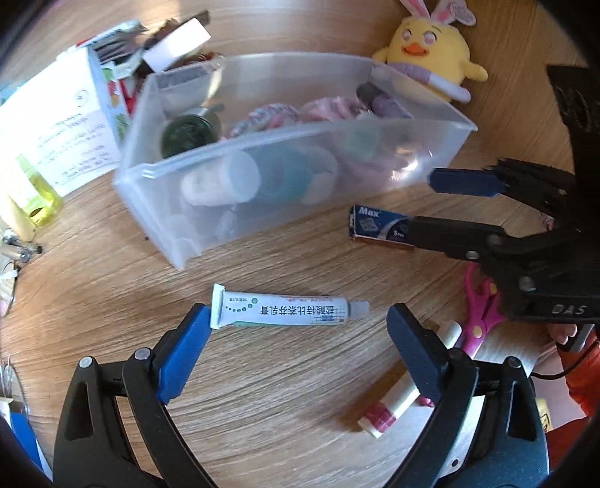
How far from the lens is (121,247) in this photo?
13.2cm

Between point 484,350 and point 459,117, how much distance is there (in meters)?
0.199

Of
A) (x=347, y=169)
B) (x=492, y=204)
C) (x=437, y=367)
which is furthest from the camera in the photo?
(x=492, y=204)

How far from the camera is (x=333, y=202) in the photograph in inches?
6.33

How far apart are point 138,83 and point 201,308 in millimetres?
257

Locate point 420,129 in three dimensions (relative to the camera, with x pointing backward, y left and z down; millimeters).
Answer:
(-121, -78, -74)

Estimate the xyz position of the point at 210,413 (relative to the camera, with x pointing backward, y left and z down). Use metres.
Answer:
(-0.090, 0.047, 0.089)

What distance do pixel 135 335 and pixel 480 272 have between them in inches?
10.10

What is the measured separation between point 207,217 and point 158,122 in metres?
0.118

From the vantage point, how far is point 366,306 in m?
0.118

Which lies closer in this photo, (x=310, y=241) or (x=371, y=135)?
(x=371, y=135)

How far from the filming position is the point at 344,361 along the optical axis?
0.112 meters

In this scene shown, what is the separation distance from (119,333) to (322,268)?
0.139m

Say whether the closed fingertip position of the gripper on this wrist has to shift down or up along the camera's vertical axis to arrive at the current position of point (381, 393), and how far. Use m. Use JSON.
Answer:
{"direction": "down", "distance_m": 0.049}

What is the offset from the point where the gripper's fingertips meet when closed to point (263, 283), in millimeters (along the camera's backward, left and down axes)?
(-2, 21, -11)

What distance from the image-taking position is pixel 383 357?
0.375 ft

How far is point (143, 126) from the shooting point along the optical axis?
0.095 meters

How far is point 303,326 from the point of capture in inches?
4.77

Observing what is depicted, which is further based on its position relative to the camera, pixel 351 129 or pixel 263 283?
pixel 263 283

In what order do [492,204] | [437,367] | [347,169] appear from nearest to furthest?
[437,367], [347,169], [492,204]

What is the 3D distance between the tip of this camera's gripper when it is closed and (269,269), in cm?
2.7

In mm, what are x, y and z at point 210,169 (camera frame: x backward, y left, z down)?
(-86, 36, -30)

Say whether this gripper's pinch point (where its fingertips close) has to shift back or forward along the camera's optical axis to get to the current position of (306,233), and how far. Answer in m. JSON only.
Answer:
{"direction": "forward", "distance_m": 0.023}

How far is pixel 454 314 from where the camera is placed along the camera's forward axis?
0.130m

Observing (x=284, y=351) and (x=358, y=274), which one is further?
(x=358, y=274)

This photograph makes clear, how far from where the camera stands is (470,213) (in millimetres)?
185

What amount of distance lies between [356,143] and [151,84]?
16.9cm
